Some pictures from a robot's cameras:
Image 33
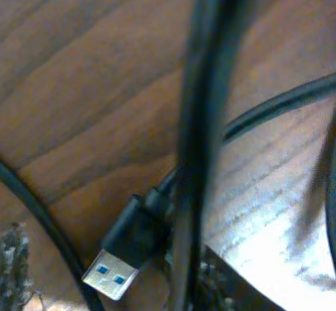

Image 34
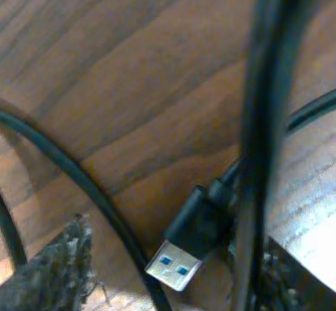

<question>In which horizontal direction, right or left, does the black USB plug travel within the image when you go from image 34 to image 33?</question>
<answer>Left</answer>
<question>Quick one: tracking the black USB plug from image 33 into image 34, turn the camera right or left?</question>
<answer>Right</answer>
